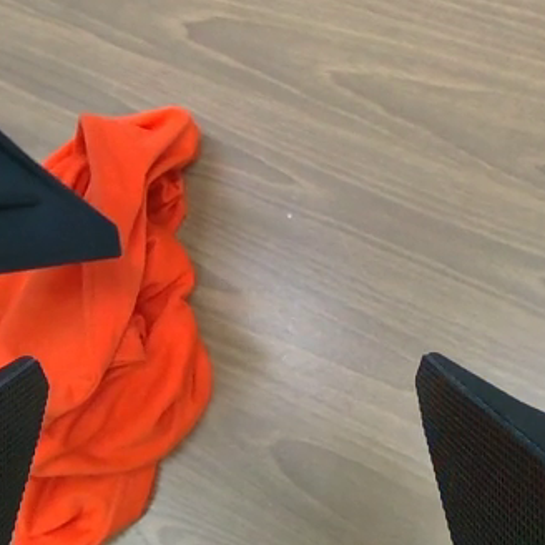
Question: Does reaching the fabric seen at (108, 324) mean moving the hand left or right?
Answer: Left.

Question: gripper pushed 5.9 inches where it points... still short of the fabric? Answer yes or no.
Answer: No.

